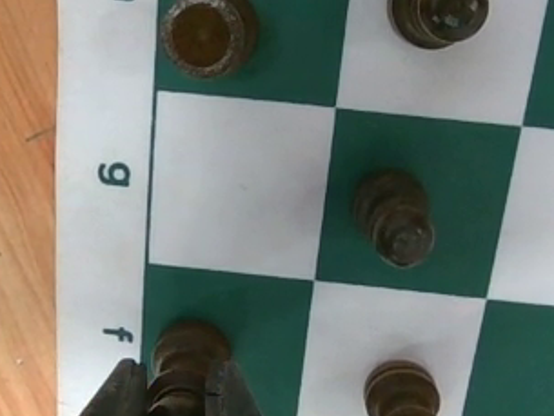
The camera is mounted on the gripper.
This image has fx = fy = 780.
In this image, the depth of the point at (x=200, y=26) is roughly 5.0 inches.
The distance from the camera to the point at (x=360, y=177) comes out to 6.5 inches.
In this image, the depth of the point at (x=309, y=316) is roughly 6.8 inches.
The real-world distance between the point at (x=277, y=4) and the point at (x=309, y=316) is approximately 2.6 inches.
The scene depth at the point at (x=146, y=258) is 6.7 inches.
